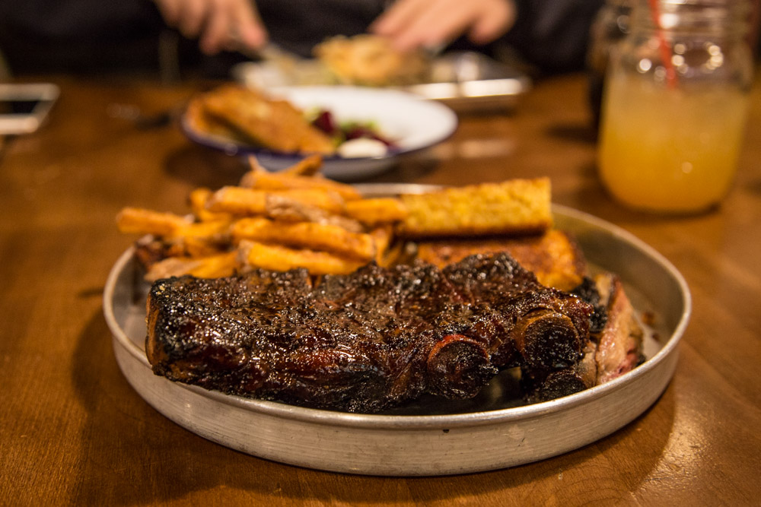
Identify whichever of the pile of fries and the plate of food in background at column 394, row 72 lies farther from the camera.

the plate of food in background

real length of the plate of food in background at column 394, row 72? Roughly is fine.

30 centimetres

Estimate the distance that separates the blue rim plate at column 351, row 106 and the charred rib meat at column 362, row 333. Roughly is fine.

46 centimetres

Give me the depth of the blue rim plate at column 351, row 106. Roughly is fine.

78 centimetres

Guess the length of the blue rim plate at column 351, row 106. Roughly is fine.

22 centimetres

